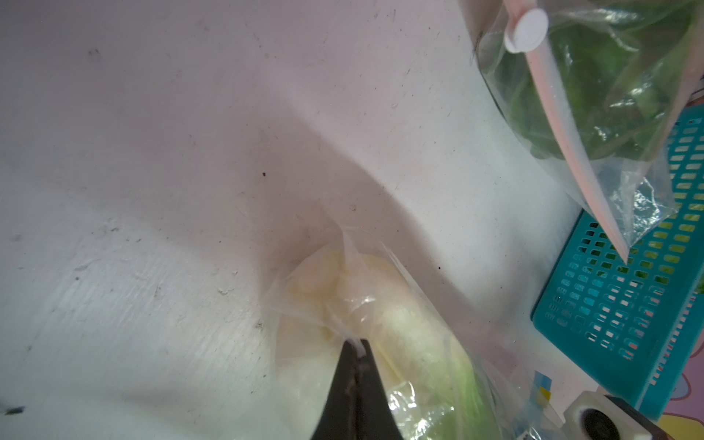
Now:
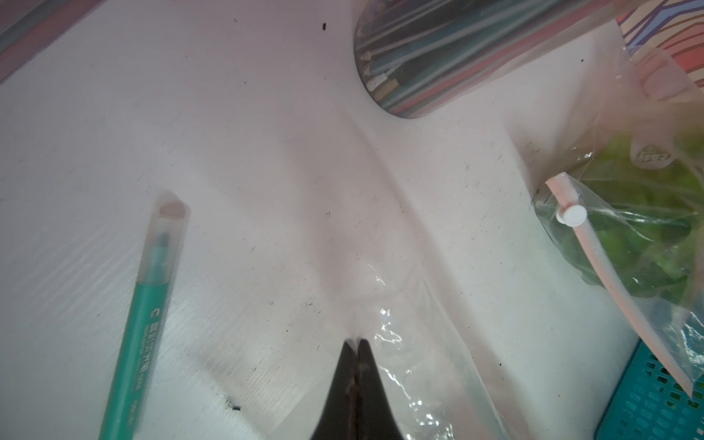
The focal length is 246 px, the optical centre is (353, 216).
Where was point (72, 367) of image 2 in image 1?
out of view
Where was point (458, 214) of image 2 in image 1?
[367, 65]
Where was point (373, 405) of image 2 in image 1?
on the gripper
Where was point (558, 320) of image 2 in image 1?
[503, 209]
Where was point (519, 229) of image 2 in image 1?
[457, 93]
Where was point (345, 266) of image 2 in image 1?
[169, 156]
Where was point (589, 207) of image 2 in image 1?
[550, 12]
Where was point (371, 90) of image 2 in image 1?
out of view
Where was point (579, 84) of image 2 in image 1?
out of view
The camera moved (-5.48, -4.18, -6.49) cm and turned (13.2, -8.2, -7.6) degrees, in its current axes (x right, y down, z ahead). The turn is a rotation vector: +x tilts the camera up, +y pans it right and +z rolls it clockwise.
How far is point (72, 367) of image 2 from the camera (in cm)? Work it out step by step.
Match in image 1: out of view, so can't triangulate
Depth ≈ 13.4 cm
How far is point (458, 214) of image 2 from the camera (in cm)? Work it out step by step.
Match in image 1: (367, 65)
Lens distortion: small, but non-square pixels can throw off triangulation
Depth ≈ 21.4 cm
